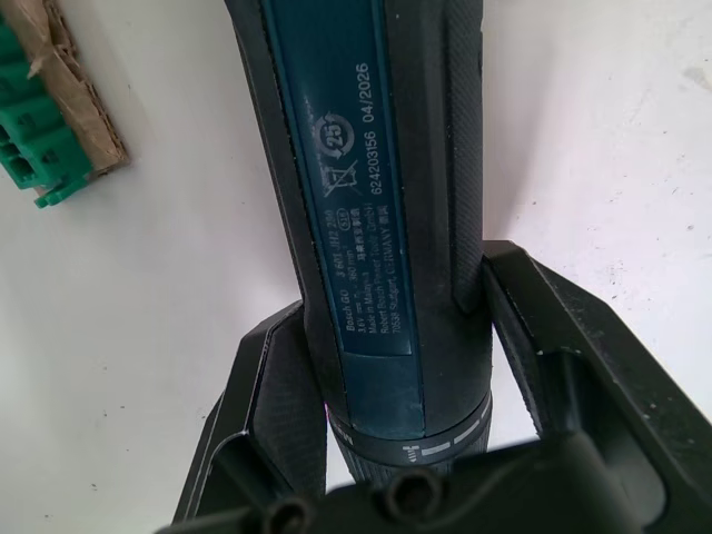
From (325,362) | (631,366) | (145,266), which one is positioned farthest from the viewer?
(145,266)

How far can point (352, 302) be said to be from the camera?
75 millimetres

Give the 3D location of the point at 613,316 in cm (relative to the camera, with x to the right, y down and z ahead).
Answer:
(4.0, 0.8, 6.7)

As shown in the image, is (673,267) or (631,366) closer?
(631,366)

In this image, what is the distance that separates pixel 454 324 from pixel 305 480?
1.51 inches

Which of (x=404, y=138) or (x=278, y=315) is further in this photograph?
(x=278, y=315)

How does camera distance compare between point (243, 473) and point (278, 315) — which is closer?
point (243, 473)

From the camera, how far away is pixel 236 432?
0.065 meters

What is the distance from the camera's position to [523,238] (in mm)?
107

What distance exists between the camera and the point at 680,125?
92 mm

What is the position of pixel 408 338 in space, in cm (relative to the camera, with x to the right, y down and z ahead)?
(0.9, 1.3, 7.8)

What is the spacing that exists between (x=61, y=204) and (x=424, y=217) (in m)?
0.097

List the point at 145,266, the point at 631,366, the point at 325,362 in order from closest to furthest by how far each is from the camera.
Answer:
the point at 631,366
the point at 325,362
the point at 145,266

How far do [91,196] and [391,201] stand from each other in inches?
3.29

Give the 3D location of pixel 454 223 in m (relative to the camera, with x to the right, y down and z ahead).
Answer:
(0.016, -0.006, 0.071)

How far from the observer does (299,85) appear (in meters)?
0.062

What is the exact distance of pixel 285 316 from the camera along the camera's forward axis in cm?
9.2

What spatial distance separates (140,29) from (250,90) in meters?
0.040

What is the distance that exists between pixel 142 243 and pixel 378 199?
3.04 inches

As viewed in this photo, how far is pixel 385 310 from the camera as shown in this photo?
75mm

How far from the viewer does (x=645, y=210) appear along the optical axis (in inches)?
4.01

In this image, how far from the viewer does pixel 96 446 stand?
163 mm
